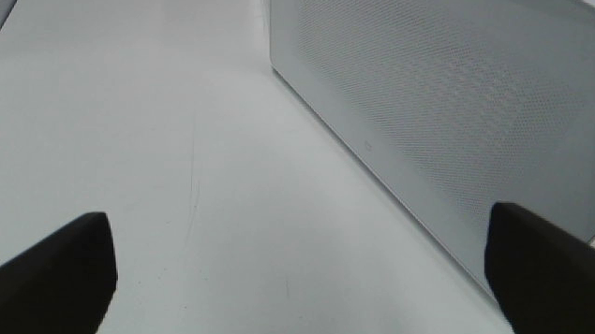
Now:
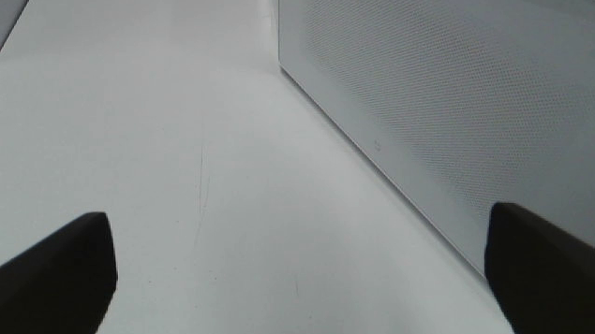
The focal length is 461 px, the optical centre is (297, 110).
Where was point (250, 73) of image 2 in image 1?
[242, 74]
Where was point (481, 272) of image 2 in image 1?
[476, 275]
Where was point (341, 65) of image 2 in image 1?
[333, 66]
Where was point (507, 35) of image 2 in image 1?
[498, 37]
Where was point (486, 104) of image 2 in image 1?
[478, 106]
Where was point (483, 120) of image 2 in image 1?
[474, 122]
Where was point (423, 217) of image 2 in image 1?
[416, 218]
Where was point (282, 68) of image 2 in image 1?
[274, 69]
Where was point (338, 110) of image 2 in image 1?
[331, 111]
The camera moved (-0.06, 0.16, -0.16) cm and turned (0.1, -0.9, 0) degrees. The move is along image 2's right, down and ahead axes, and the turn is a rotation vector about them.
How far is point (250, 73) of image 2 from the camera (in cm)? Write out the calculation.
In image 1: (242, 74)
Lens distortion: small
Corrected for the turn = (242, 74) rotated by (-0.1, 0.9, 0) degrees = (249, 75)
Disparity in y = 75 - 73 = 2 px, too small to triangulate
Depth by eye ~ 57.4 cm
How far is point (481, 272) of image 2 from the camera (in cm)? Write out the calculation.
In image 1: (476, 275)
Lens distortion: small
Corrected for the turn = (476, 275) rotated by (-0.1, 0.9, 0) degrees = (485, 277)
Disparity in y = 277 - 272 = 5 px, too small to triangulate
Depth by eye ~ 38.7 cm
